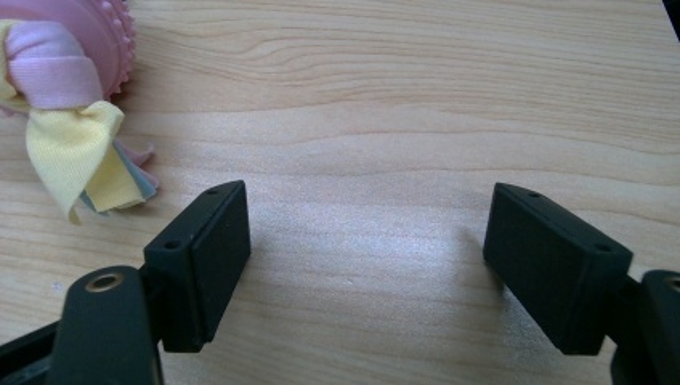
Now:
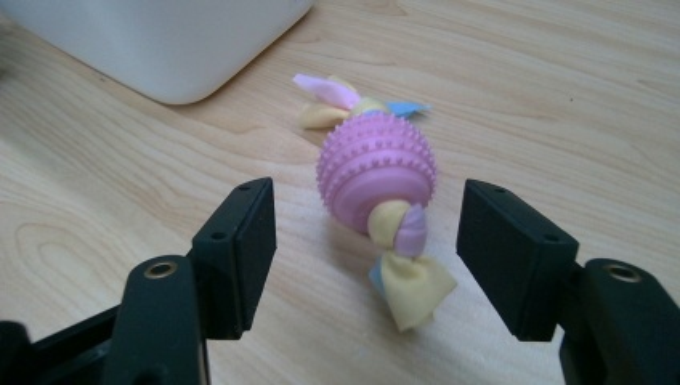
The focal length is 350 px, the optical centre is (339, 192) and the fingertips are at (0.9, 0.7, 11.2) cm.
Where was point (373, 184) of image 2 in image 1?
out of view
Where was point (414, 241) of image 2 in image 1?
[50, 76]
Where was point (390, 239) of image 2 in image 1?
[10, 84]
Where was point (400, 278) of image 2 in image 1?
[61, 145]
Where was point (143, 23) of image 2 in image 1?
out of view
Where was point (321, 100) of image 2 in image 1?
out of view
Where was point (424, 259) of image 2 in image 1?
[97, 111]
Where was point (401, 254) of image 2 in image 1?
[45, 106]
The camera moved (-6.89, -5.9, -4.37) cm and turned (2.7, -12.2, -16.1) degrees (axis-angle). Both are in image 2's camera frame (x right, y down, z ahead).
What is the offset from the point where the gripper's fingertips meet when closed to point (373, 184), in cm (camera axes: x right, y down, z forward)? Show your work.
Same point in image 1: out of view, so can't triangulate
Estimated depth: about 14.3 cm
Right of the camera = (x - centre x) * depth / focal length = (373 - 339) * 14.3 / 350 = 1.4 cm
Down from the camera = (y - centre y) * depth / focal length = (184 - 192) * 14.3 / 350 = -0.3 cm
Offset = (right, down, depth) - fingertips = (1.4, -0.3, 14.3) - (0.9, 0.7, 11.2) = (0.5, -1.0, 3.1) cm
Would the fingertips close on that exact spot? no
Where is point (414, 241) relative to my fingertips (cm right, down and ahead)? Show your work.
Same point in image 1: (50, 76)
Lens distortion: small
With the camera's turn undone = (50, 76) rotated by (-2.7, 12.2, 16.1) degrees = (194, 52)
Parallax in x = 194 - 414 = -220 px
Pixels from centre = 194 - 339 = -145 px
Depth = (focal length * move right - pixels from centre * move ahead) / parallax = (350 * (-6.89) - (-145) * (-4.37)) / (-220) = (-2411.5 - 633.65) / (-220) = -3045.15 / (-220) = 13.8 cm
Right of the camera = (x - centre x) * depth / focal length = (414 - 339) * 13.8 / 350 = 3.0 cm
Down from the camera = (y - centre y) * depth / focal length = (241 - 192) * 13.8 / 350 = 1.9 cm
Offset = (right, down, depth) - fingertips = (3.0, 1.9, 13.8) - (0.9, 0.7, 11.2) = (2.1, 1.2, 2.6) cm
Would the fingertips close on that exact spot? no
